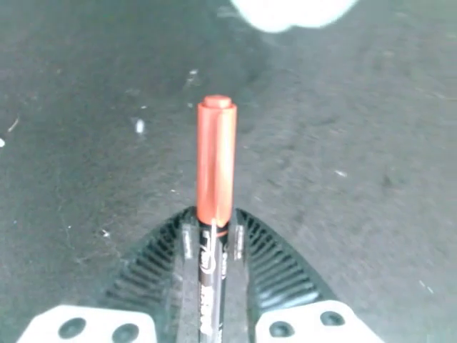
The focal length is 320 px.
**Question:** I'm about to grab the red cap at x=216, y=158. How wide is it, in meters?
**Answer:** 0.014 meters

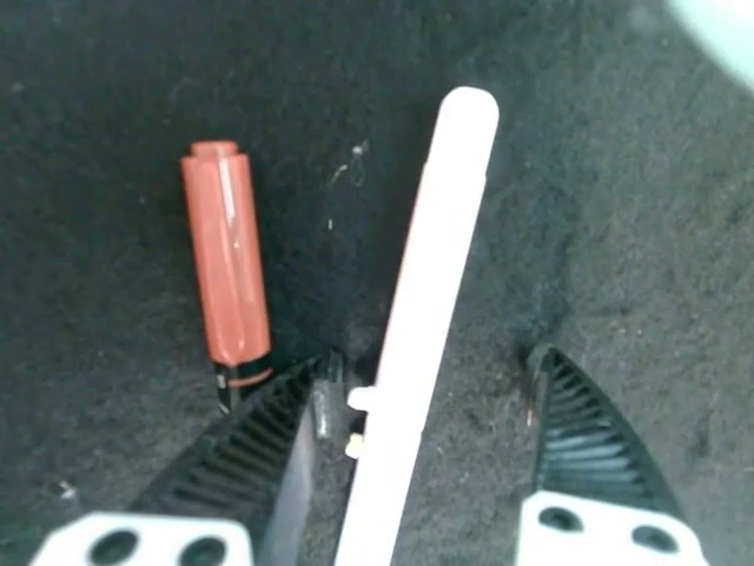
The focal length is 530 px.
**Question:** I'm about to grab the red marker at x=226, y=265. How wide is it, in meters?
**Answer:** 0.013 meters

